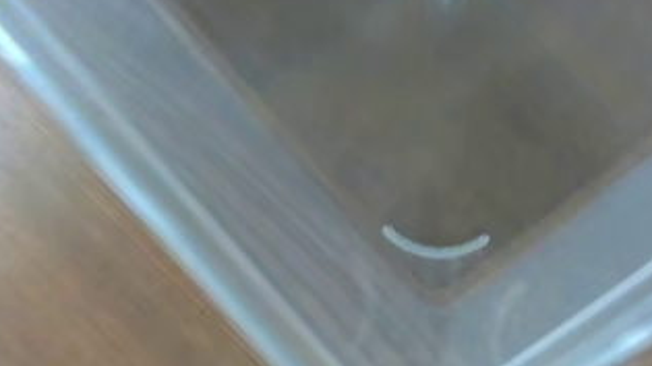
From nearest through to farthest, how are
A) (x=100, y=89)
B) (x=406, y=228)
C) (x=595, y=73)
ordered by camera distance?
(x=595, y=73)
(x=406, y=228)
(x=100, y=89)

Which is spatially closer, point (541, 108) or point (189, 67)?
point (541, 108)

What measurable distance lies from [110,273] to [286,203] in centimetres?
8.4

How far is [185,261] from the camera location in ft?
0.90

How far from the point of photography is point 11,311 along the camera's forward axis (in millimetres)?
296

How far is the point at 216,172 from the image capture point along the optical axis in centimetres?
26.6

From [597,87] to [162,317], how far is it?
190mm

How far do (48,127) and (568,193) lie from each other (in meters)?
0.21

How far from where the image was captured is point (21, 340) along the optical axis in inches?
11.67

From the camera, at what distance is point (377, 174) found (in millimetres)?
251

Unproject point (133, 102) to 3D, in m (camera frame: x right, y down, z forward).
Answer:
(-0.076, -0.032, 0.271)

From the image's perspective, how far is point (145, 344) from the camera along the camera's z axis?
0.925 feet

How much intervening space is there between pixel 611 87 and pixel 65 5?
210 mm

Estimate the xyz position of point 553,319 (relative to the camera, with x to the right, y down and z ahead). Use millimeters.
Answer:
(83, 50, 240)

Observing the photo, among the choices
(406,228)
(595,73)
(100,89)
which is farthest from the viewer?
(100,89)

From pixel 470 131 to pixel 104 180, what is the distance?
0.15m

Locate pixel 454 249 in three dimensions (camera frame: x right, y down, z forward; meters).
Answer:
(0.048, 0.025, 0.247)

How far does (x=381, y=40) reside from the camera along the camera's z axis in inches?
9.66

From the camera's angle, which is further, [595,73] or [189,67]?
[189,67]

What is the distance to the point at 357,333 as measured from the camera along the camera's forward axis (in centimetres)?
25.9

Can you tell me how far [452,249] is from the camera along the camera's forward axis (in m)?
0.25

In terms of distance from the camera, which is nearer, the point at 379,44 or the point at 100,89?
the point at 379,44

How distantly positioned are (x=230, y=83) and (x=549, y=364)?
15.9cm
